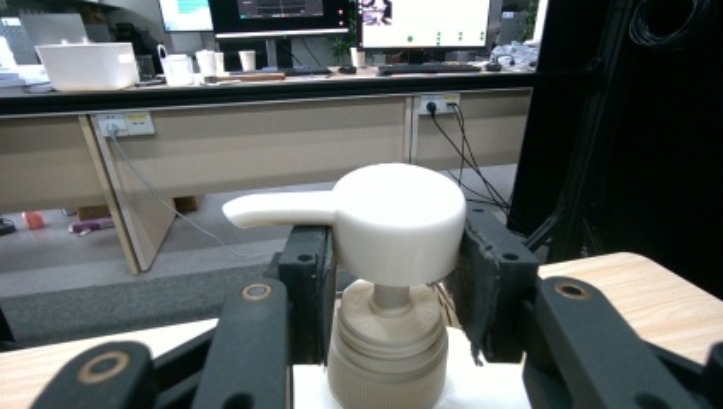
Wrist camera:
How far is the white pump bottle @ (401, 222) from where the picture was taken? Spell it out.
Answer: eight centimetres
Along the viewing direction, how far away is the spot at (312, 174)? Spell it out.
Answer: one hundred fifty-nine centimetres
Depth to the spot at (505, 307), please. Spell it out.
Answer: eight centimetres
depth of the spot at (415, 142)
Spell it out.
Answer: one hundred fifty-eight centimetres
